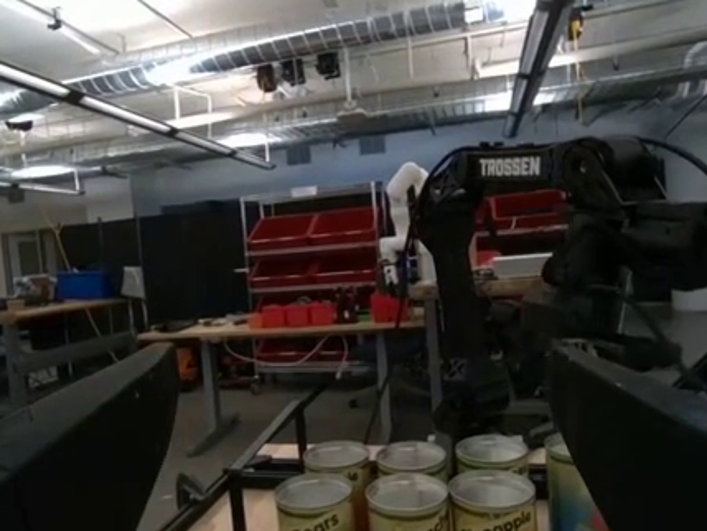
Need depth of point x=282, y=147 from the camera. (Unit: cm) 540.1cm
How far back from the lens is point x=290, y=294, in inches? 169.5in
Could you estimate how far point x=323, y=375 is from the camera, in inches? 160.3in
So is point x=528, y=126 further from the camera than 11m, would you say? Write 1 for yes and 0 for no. 0
